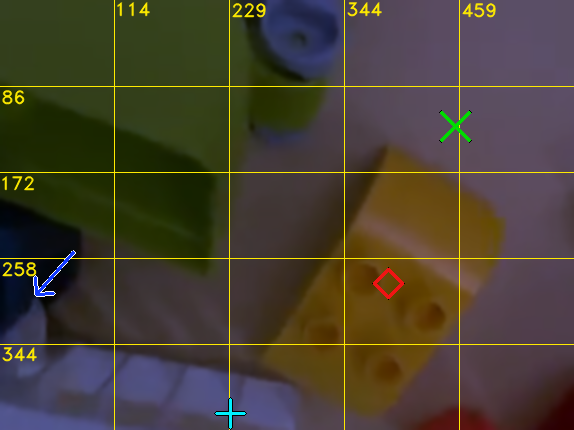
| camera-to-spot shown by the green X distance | 14.1cm |
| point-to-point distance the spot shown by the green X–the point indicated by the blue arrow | 10.6cm |
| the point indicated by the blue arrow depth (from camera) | 14.3cm |
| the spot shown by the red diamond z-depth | 13.1cm |
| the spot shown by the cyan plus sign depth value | 14.1cm |
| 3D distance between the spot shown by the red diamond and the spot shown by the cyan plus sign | 4.9cm |
